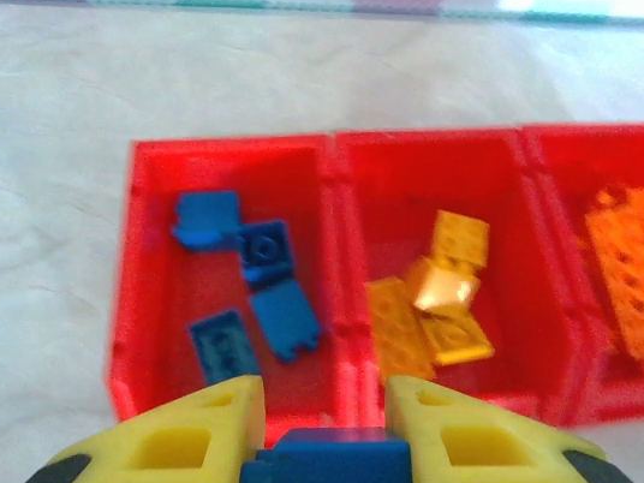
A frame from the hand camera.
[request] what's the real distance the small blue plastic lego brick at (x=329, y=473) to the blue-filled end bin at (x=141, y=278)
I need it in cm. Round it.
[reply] 22
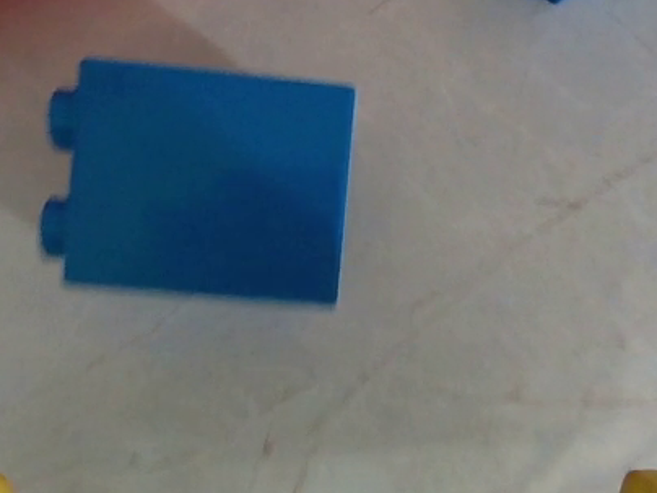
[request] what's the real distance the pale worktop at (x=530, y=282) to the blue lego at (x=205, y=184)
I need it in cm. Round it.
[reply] 7
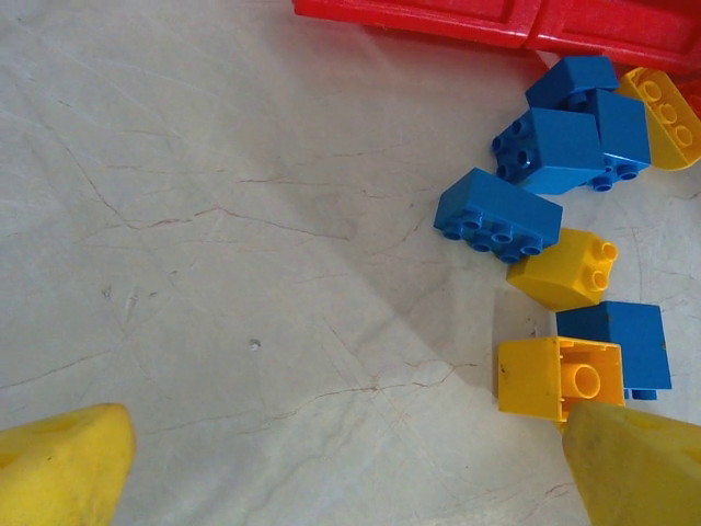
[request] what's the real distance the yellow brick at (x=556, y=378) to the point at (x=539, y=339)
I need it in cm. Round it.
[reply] 2
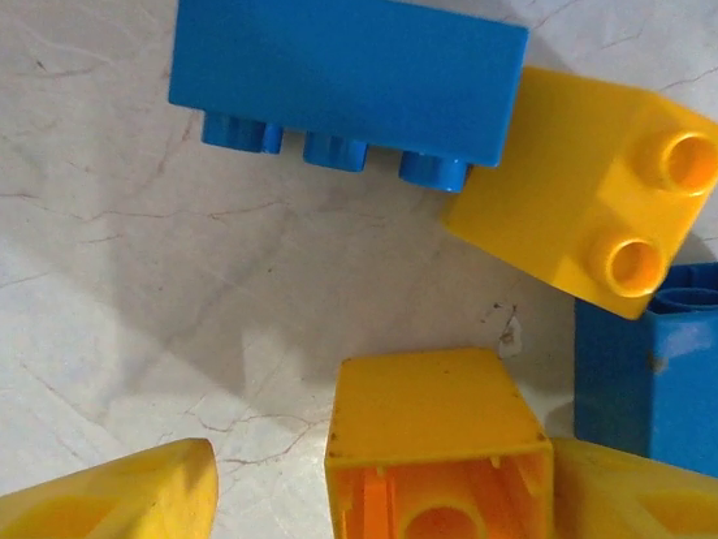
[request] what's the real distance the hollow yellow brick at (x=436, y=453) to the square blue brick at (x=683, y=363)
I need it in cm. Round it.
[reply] 4
